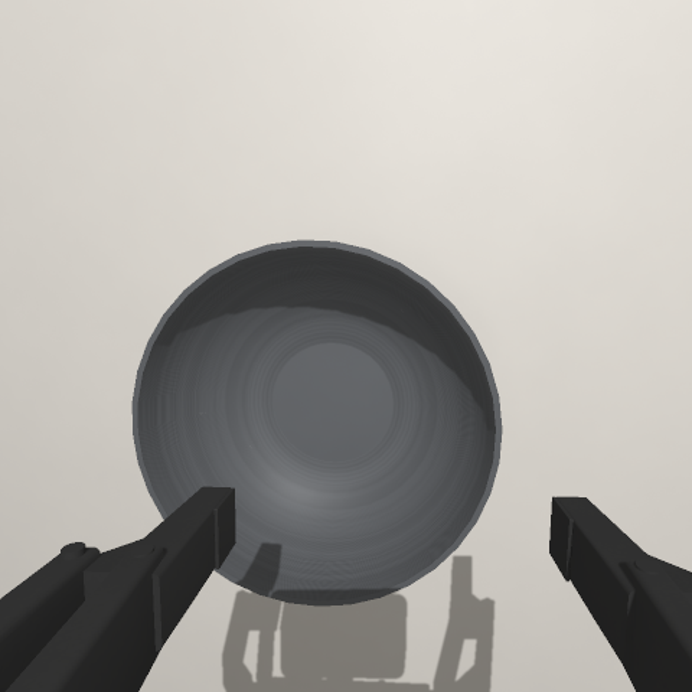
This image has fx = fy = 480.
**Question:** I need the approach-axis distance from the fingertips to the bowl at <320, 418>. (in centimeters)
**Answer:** 14.9 centimeters.

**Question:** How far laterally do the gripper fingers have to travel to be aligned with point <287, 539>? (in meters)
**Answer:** Left 0.060 meters.

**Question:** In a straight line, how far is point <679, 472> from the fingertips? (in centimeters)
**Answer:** 22.3 centimeters.

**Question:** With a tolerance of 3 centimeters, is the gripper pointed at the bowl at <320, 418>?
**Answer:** No.

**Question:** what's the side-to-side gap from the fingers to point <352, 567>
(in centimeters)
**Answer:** Left 2.2 centimeters.

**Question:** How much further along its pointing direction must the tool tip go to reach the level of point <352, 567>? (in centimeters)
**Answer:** 11.0 centimeters.

